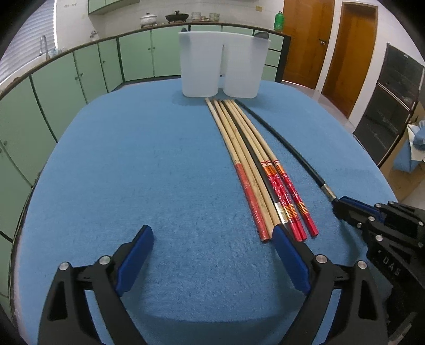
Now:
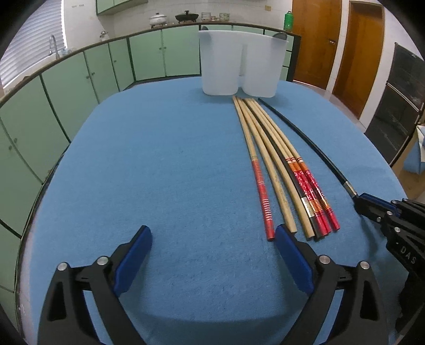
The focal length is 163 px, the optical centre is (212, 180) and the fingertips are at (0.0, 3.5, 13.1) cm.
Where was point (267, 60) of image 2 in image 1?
[248, 60]
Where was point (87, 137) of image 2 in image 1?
[76, 137]
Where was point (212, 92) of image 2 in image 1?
[191, 94]
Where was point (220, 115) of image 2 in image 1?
[201, 116]
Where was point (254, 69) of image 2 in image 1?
[235, 69]
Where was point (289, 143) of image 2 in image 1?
[266, 145]
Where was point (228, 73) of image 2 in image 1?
[208, 74]
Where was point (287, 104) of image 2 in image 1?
[268, 105]
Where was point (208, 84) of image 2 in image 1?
[187, 85]
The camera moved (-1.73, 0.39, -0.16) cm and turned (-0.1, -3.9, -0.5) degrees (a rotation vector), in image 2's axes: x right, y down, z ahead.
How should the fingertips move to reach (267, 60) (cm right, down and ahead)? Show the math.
Same point in image 1: (248, 60)
Lens distortion: too large to triangulate
Depth by eye ≈ 20.1 cm
Right of the camera ≈ 8.9 cm
Down from the camera ≈ -19.6 cm
Offset = (right, down, depth) - fingertips = (8.9, -19.6, 20.1) - (0.0, 3.5, 13.1) = (8.9, -23.1, 7.0) cm
Is that point where the fingertips would close? no
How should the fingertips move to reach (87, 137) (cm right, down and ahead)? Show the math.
Same point in image 1: (76, 137)
Lens distortion: too large to triangulate
Depth by eye ≈ 19.8 cm
Right of the camera ≈ -20.1 cm
Down from the camera ≈ -6.9 cm
Offset = (right, down, depth) - fingertips = (-20.1, -6.9, 19.8) - (0.0, 3.5, 13.1) = (-20.1, -10.4, 6.7) cm
Is that point where the fingertips would close? no
